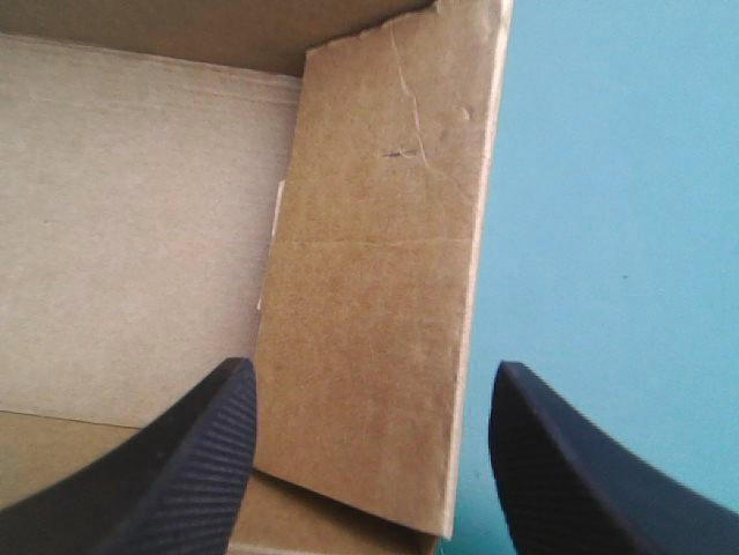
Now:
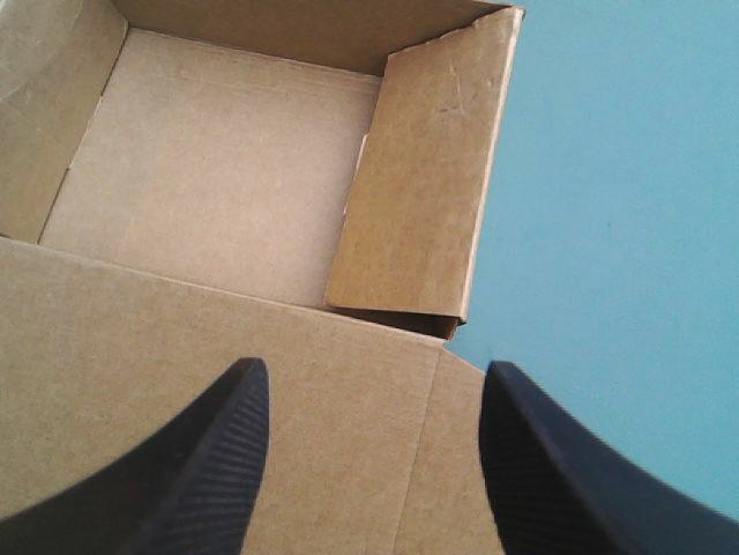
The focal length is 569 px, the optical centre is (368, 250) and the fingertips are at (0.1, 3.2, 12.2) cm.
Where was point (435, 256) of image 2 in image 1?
[396, 418]
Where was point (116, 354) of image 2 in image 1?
out of view
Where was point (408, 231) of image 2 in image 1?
[352, 362]
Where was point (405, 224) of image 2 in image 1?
[347, 348]
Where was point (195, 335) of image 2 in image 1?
out of view
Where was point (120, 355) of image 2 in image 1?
out of view
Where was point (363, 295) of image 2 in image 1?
[290, 459]
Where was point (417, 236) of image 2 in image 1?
[366, 373]
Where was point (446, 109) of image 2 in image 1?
[398, 153]
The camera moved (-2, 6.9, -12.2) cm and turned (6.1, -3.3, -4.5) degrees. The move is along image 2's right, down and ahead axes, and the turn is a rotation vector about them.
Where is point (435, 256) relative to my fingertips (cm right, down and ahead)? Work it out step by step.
Match in image 1: (396, 418)
Lens distortion: small
Without the rotation = (396, 418) rotated by (-6.1, 3.3, 4.5) degrees = (414, 490)
Disparity in y = 490 - 256 = 234 px
Pixels from centre = 490 - 250 = 240 px
Depth = (focal length × move down - pixels from centre × move ahead) / disparity = (569 × 6.9 - 240 × (-12.2)) / 234 = (3926.1 - (-2928)) / 234 = 6854.1 / 234 = 29.3 cm
Right of the camera = (x - centre x) × depth / focal length = (435 - 368) × 29.3 / 569 = 3.5 cm
Down from the camera = (y - centre y) × depth / focal length = (256 - 250) × 29.3 / 569 = 0.3 cm
Offset = (right, down, depth) - fingertips = (3.5, 0.3, 29.3) - (0.1, 3.2, 12.2) = (3.4, -2.9, 17.1) cm
Would closing now pinch that exact spot? no
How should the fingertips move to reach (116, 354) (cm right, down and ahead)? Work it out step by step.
Match in image 1: out of view, so can't triangulate
Depth ≈ 27.3 cm
Right of the camera = (x - centre x) × depth / focal length = (116 - 368) × 27.3 / 569 = -12.1 cm
Down from the camera = (y - centre y) × depth / focal length = (354 - 250) × 27.3 / 569 = 5.0 cm
Offset = (right, down, depth) - fingertips = (-12.1, 5.0, 27.3) - (0.1, 3.2, 12.2) = (-12.2, 1.8, 15.1) cm
Would closing now pinch that exact spot? no
